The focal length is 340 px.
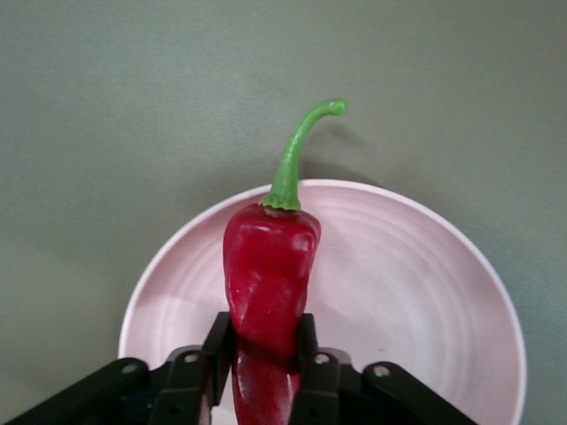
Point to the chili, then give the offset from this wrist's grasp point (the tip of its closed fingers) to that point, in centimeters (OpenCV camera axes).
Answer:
(267, 275), offset (0.3, -3.9, -3.1)

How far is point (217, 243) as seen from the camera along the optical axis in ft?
0.56

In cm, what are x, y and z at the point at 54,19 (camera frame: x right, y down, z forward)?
(-12.0, -10.2, 17.7)

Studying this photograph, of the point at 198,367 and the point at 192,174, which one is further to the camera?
the point at 192,174

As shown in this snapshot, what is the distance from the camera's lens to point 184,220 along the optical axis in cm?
18.6

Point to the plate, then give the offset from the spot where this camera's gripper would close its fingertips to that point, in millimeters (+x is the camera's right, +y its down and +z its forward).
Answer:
(416, 293), offset (77, -23, 10)

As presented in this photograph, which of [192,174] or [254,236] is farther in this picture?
[192,174]

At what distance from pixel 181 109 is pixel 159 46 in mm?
34

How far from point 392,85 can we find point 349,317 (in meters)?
0.12

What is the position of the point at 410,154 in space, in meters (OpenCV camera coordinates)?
(0.063, -0.032, 0.175)

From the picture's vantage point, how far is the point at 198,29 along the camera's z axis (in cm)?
17.4

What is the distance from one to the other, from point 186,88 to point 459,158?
0.14 metres

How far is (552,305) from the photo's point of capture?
183mm

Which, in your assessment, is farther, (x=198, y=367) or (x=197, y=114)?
(x=197, y=114)

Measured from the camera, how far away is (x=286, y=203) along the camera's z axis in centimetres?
14.2

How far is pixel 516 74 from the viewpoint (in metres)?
0.17

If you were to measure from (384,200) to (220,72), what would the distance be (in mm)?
105

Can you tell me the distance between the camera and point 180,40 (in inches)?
6.89

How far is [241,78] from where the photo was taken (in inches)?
6.91
